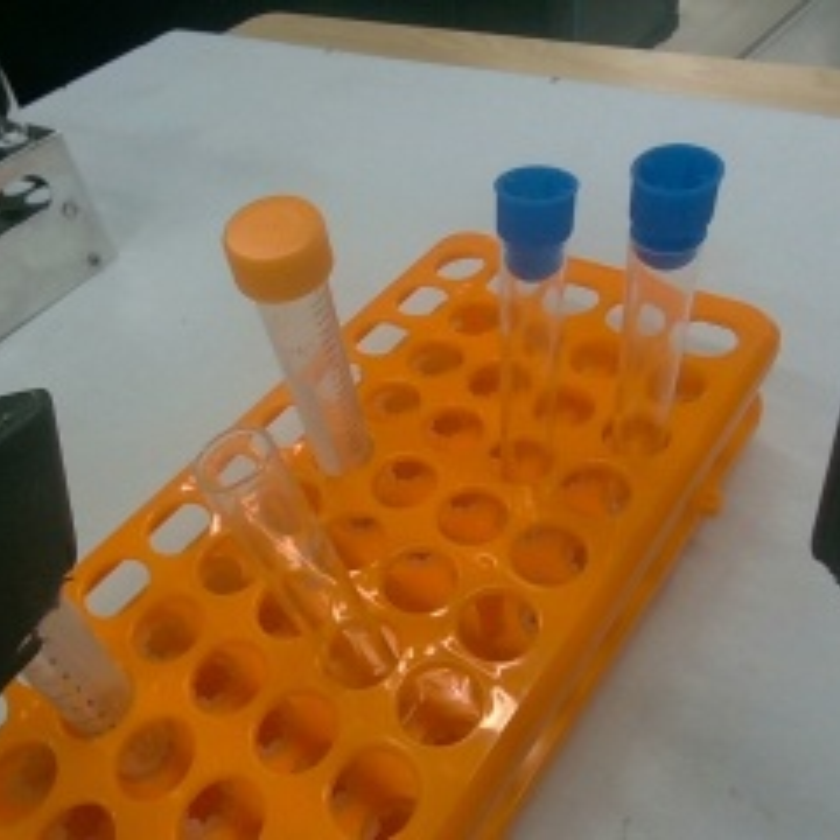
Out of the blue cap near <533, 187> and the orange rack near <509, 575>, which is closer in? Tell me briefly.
The blue cap, by the look of it.

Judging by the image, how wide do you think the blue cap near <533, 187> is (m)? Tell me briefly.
About 0.014 m across.

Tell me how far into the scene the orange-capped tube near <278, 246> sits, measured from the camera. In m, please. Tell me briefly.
Maybe 0.148 m.

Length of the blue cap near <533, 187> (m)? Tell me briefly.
About 0.022 m, I think.

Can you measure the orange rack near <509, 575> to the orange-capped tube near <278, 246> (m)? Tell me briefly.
Straight line: 0.092 m.

